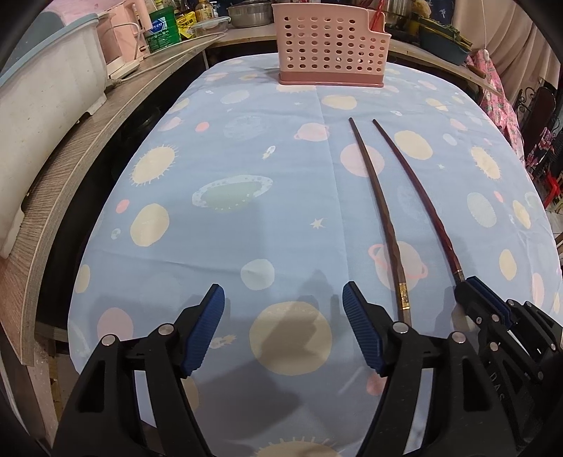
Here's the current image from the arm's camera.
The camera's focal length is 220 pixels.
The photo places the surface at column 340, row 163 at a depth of 200 mm.
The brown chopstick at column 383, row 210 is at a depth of 168 mm.
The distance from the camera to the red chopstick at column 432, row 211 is 167 mm.
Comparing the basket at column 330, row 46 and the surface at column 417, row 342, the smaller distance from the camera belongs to the surface at column 417, row 342.
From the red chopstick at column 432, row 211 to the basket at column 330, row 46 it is 276 mm.
